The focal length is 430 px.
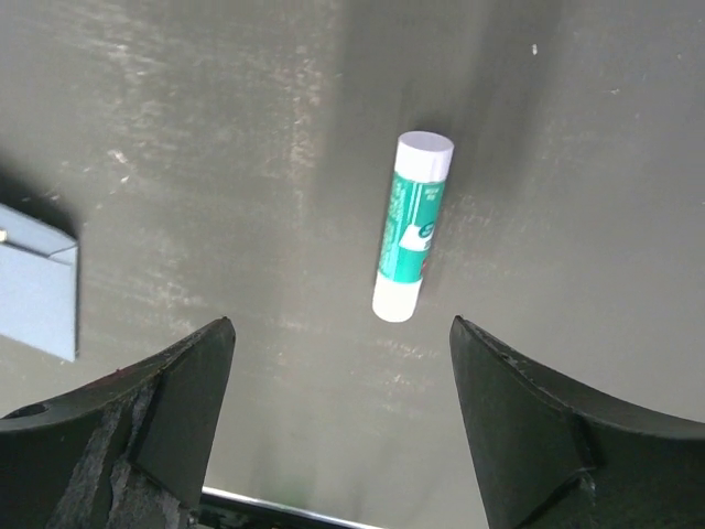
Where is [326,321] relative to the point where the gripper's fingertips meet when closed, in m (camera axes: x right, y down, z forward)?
(-0.010, 0.008, 0.083)

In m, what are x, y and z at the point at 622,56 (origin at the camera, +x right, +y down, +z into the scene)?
(0.087, -0.068, 0.137)

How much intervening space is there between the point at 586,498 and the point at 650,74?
0.452 ft

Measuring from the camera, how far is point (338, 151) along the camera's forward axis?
172mm

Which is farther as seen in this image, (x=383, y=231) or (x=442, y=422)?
(x=442, y=422)

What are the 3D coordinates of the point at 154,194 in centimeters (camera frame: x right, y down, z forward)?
(-9.2, -3.4, 19.9)

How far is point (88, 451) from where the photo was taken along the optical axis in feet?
0.21

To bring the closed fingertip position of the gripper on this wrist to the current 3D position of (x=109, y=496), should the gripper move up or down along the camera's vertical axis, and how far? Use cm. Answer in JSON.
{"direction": "down", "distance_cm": 1.7}

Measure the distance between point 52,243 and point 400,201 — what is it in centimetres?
19.0

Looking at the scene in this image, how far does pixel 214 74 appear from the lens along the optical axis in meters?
0.16

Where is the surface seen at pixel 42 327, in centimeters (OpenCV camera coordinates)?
(-20.0, 3.9, 27.5)

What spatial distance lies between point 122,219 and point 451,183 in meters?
0.16

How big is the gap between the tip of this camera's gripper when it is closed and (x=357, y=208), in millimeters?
60

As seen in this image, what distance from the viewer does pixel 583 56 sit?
5.49 inches

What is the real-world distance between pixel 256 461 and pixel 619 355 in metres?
0.27

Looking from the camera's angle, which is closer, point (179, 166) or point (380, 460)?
point (179, 166)

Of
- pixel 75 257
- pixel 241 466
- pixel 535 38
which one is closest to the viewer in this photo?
pixel 535 38

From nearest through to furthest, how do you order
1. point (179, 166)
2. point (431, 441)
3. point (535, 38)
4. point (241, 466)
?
1. point (535, 38)
2. point (179, 166)
3. point (431, 441)
4. point (241, 466)

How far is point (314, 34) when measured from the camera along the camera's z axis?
148mm

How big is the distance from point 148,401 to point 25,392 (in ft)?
1.11

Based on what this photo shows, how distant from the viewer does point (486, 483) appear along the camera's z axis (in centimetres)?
11.0

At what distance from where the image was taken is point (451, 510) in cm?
34.3

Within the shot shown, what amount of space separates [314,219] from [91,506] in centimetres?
14.3

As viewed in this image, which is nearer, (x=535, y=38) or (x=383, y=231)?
(x=535, y=38)

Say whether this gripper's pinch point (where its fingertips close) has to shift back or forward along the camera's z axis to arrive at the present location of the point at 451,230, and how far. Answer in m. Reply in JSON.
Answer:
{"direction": "forward", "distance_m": 0.037}

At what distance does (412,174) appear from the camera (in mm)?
154

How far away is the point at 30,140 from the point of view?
0.19m
